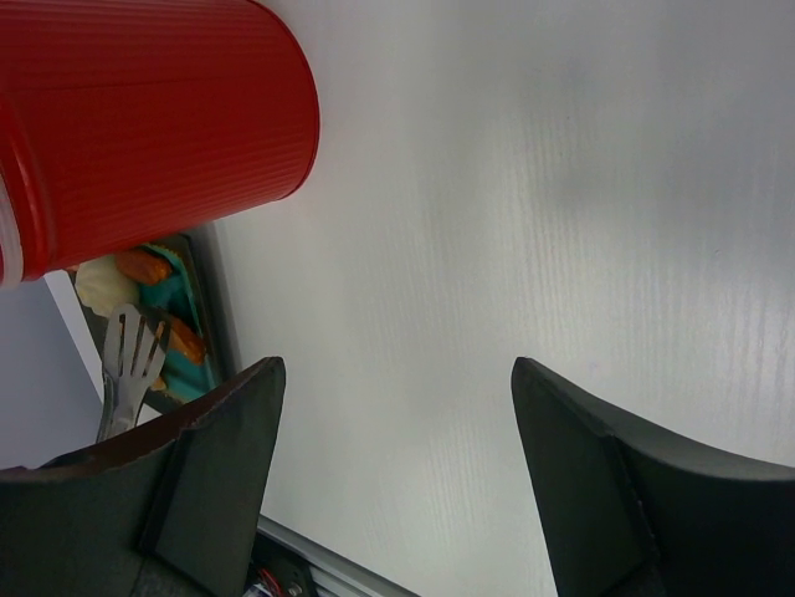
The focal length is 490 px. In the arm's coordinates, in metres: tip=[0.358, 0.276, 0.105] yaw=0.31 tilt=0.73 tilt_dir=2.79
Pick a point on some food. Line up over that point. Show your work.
Food: at (142, 266)
Spot straight below the gripper: (518, 272)
Error right in the image ≈ -0.287 m
Error up in the image ≈ -0.051 m
Image right, in the arm's axes = (cos(yaw), sin(yaw)) = (cos(0.31), sin(0.31)) = (0.952, 0.305)
Image up, in the arm's axes = (-sin(yaw), cos(yaw)) = (-0.305, 0.952)
Move = error right × image right + error up × image up = -0.287 × (0.952, 0.305) + (-0.051) × (-0.305, 0.952) = (-0.258, -0.136) m
Target = tip + move = (0.358, 0.276) + (-0.258, -0.136) = (0.100, 0.140) m
Distance to move = √((-0.258)² + (-0.136)²) = 0.292 m
Lined up before the move (within 0.02 m)? 0.292 ≥ 0.02, so no
